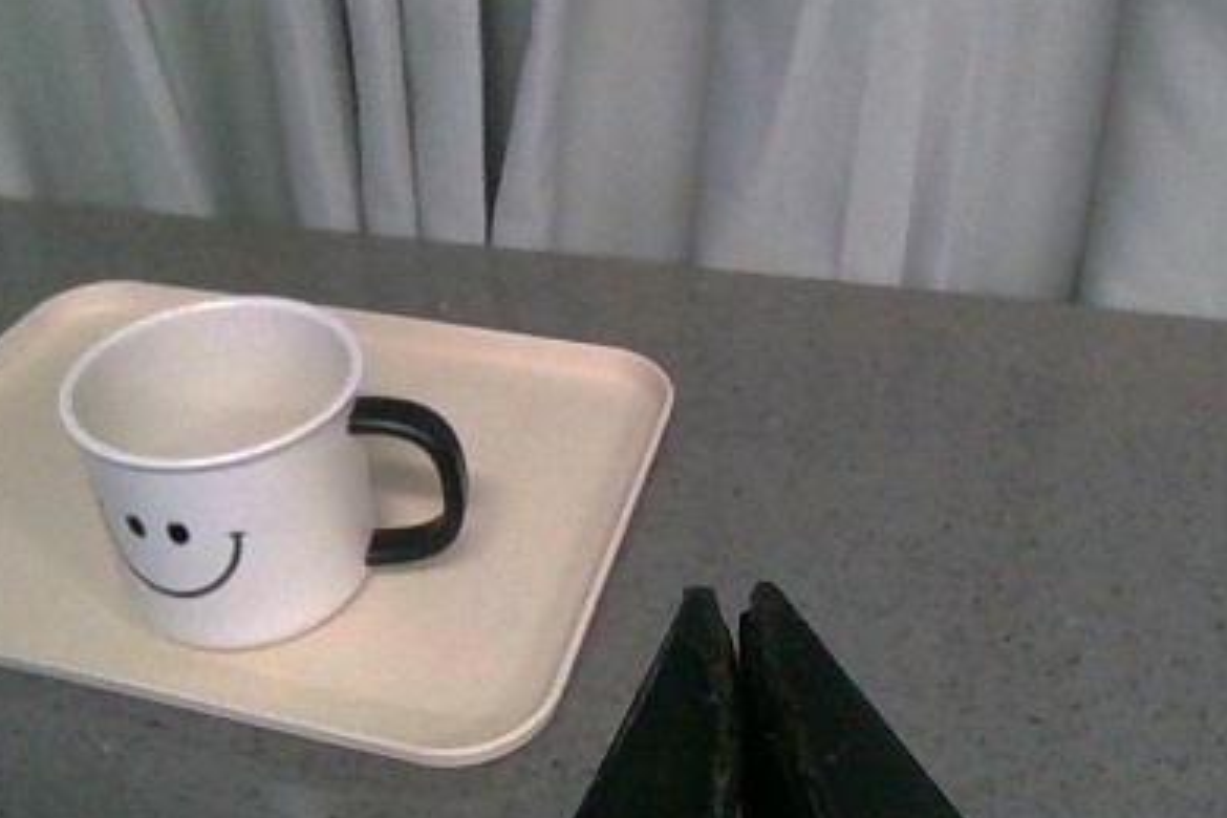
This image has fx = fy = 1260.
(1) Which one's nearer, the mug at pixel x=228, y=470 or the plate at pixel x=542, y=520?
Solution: The mug
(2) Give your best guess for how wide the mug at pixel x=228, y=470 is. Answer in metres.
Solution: Around 0.099 metres
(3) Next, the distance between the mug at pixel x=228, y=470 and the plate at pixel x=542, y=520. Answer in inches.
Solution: Around 5.6 inches
